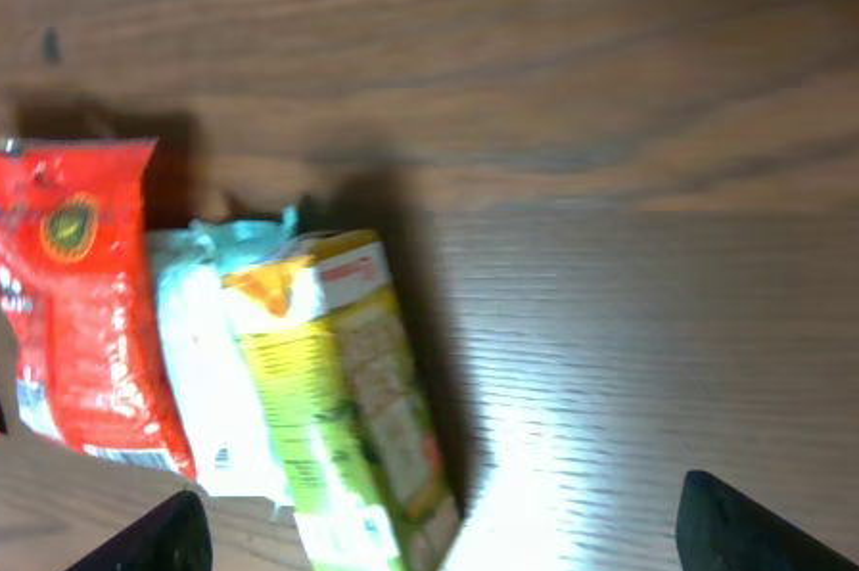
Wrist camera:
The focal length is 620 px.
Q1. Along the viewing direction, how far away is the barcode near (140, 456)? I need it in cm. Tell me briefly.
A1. It's roughly 28.7 centimetres from the lens.

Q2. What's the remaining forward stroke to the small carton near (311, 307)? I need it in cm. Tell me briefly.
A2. Around 11.1 centimetres forward.

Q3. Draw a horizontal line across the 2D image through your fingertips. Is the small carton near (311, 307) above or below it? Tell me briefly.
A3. The small carton near (311, 307) appears above the fingertips in the 2D image.

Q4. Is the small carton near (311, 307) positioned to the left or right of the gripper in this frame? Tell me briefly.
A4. I'm going with left.

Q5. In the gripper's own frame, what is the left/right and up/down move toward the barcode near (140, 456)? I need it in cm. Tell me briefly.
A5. Shift 13.4 centimetres left and 11.1 centimetres down.

